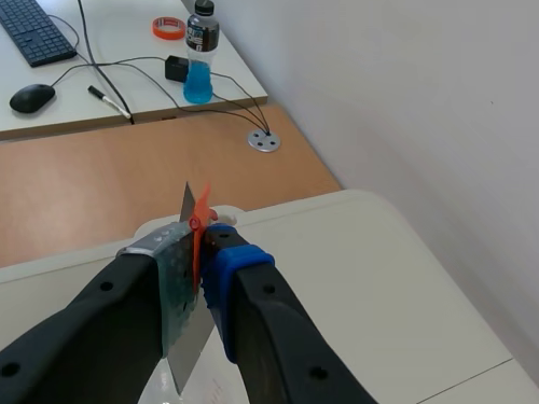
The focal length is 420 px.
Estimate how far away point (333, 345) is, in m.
0.434
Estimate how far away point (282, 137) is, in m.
0.959
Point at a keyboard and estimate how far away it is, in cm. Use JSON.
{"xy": [33, 24], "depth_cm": 105.9}
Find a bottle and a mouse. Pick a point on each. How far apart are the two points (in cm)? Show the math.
Bottle: at (199, 54), depth ≈ 90.2 cm
Mouse: at (31, 99), depth ≈ 87.9 cm
Gap across the image ≈ 36.6 cm
Depth gap = 90.2 − 87.9 = 2.3 cm
Total distance = √(gap across the image² + depth gap²) = √(36.6² + 2.3²) = 36.7 cm
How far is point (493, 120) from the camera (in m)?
0.555
